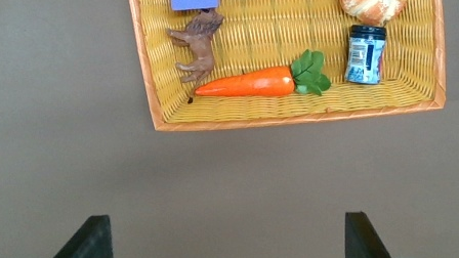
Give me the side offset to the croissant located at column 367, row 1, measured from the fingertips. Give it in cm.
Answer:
15.9 centimetres right or so.
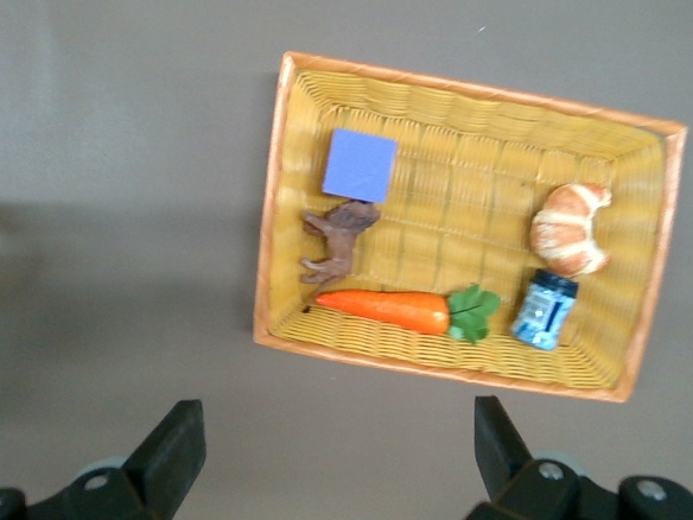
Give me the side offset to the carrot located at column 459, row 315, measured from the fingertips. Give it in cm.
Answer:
10.7 centimetres right or so.
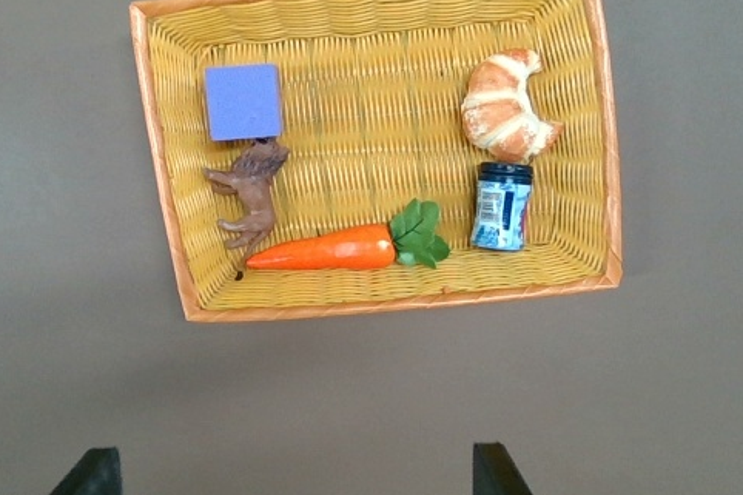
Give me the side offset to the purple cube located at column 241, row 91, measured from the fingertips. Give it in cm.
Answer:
6.9 centimetres left or so.
